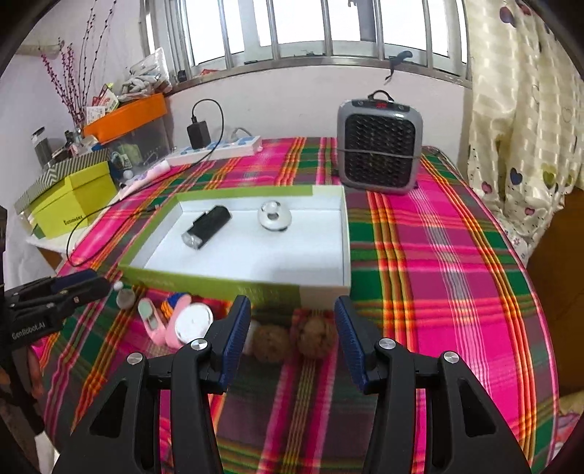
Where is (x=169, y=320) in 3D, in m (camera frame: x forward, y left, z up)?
(0.175, 0.111, -0.069)

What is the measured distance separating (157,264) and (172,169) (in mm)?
354

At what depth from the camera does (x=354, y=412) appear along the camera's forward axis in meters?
0.118

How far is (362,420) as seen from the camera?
4.39 inches

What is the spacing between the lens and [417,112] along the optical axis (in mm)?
214

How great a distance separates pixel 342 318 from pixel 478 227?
278 millimetres

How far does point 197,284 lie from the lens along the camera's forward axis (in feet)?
0.602

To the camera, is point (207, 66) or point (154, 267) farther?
point (207, 66)

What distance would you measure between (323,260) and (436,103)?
1.892 feet

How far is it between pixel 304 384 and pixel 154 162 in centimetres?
69.4

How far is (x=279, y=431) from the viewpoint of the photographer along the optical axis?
0.112 metres

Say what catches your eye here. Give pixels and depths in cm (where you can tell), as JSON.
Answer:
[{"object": "yellow-green carton", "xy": [72, 204]}, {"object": "white round gadget", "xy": [273, 216], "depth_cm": 25.4}, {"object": "black charger", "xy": [198, 135], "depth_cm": 46.2}, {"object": "grey heater", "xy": [379, 145], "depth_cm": 25.2}, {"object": "white-lidded jar", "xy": [193, 324], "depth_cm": 14.7}]

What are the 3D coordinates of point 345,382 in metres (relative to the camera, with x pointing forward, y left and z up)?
(0.136, -0.039, -0.099)

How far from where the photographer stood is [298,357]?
0.154 m

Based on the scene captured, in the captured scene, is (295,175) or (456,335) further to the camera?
(295,175)

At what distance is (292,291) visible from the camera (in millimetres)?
166

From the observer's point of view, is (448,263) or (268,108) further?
(268,108)

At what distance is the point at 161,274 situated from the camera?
0.185 m
